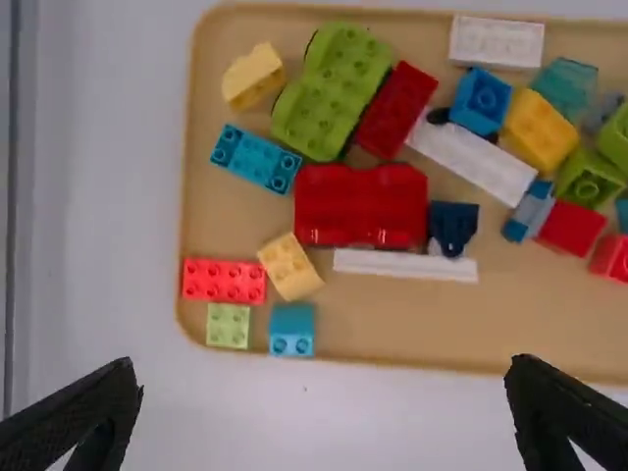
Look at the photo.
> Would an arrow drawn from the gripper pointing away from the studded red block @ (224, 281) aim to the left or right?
right
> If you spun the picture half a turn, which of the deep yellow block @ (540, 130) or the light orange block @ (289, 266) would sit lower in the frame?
the deep yellow block
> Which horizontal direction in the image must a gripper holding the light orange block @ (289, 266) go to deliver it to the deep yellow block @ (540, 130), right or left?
right
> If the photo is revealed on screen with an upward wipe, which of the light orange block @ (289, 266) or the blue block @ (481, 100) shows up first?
the light orange block
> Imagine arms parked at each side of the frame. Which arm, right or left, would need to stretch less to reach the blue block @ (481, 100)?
right
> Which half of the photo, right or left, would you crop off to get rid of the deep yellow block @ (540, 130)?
right
